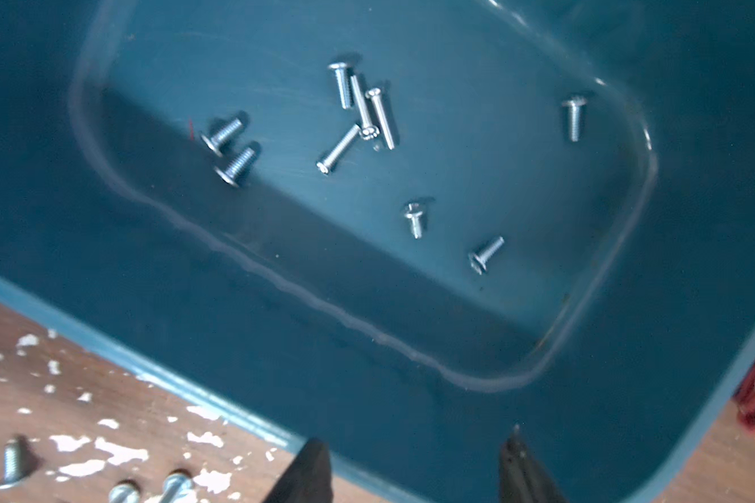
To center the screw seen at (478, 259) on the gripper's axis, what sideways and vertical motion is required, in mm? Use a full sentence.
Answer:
Relative to where the gripper currently aims, the screw seen at (478, 259) lies 28 mm to the right and 10 mm up.
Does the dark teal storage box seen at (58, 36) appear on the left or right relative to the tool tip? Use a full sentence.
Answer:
For alignment with the dark teal storage box, the direction of travel is left.
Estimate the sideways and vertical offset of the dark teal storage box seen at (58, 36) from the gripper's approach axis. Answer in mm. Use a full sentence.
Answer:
In the gripper's own frame, pointing the fingers straight at the dark teal storage box seen at (58, 36) calls for a shift of 123 mm to the left and 89 mm up.
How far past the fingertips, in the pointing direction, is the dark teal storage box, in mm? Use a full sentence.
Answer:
Along the tool axis, the dark teal storage box sits beyond the tool tip by 84 mm.
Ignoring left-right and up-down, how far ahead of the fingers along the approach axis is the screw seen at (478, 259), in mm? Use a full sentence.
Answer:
The gripper's remaining advance to be level with the screw seen at (478, 259) is 82 mm.
